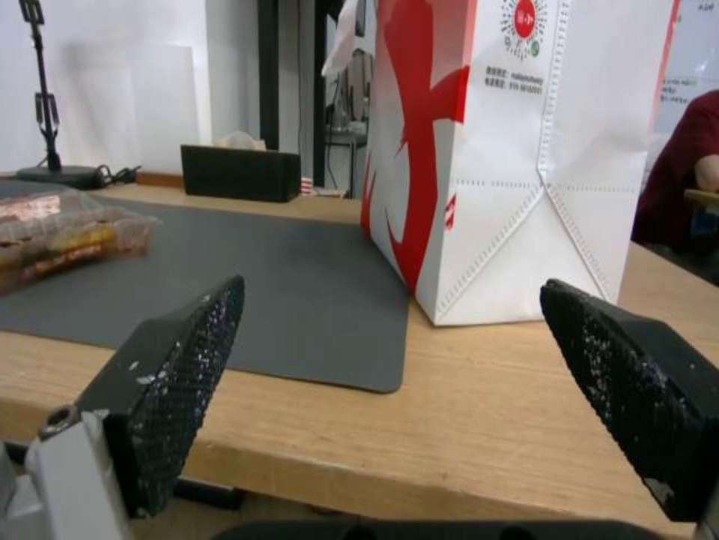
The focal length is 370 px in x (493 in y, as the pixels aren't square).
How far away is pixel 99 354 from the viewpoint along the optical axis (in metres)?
0.27

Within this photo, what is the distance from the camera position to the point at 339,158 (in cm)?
190.9

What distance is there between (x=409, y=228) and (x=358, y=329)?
0.10 meters

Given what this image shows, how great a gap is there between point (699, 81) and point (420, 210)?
8.965 feet

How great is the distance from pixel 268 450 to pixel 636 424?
0.560 ft

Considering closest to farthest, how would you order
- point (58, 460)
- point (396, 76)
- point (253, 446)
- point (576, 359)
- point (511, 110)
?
point (58, 460) → point (576, 359) → point (253, 446) → point (511, 110) → point (396, 76)

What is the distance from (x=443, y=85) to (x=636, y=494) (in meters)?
0.24

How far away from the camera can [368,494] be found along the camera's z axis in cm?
19.1

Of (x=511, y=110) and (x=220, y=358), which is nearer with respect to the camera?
(x=220, y=358)

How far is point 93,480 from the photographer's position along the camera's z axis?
2.37 inches

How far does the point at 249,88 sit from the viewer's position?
100.4 centimetres

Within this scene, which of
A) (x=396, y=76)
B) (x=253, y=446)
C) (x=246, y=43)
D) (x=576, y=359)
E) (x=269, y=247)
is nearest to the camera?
(x=576, y=359)

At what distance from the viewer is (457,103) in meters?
0.28

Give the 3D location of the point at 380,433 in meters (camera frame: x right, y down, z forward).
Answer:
(0.013, 0.073, 0.215)

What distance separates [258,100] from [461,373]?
96.5 cm

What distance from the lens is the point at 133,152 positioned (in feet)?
2.91

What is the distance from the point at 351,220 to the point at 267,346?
384mm

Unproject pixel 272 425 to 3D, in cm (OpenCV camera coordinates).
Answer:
(-5.1, 7.0, 21.5)

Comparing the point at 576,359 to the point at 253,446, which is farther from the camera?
the point at 253,446

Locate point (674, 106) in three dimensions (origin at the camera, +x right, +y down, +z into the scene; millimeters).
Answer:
(1896, -730, 2167)

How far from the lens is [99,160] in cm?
90.9

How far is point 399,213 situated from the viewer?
15.27 inches

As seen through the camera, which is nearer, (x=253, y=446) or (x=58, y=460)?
(x=58, y=460)
